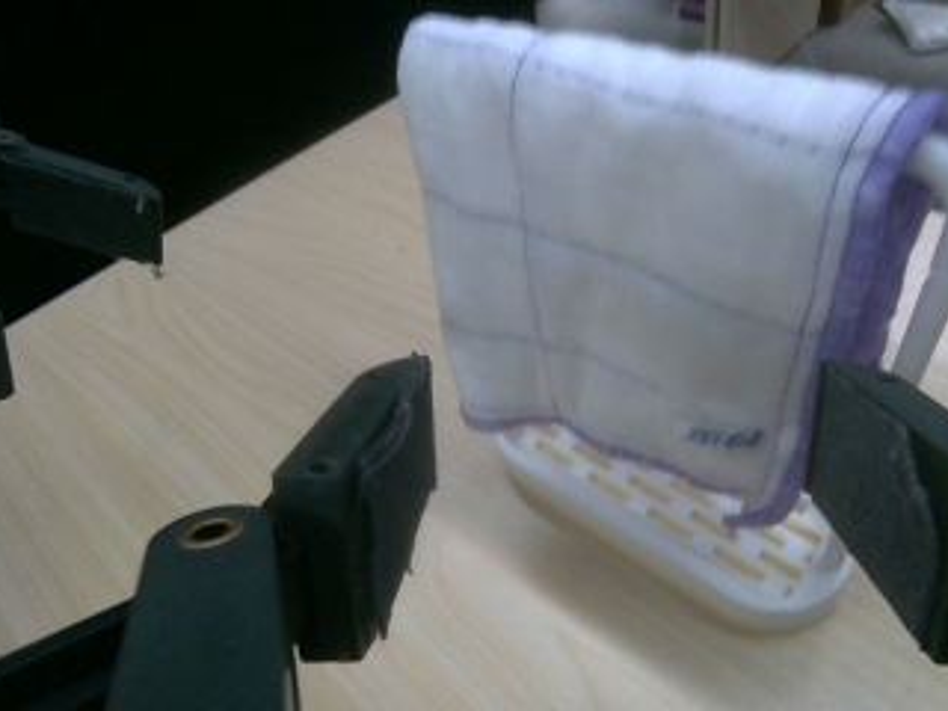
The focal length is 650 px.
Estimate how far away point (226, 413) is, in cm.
36.2
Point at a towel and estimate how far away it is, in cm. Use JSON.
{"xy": [679, 208], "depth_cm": 14.8}
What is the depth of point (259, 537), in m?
0.06
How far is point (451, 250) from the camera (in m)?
0.20
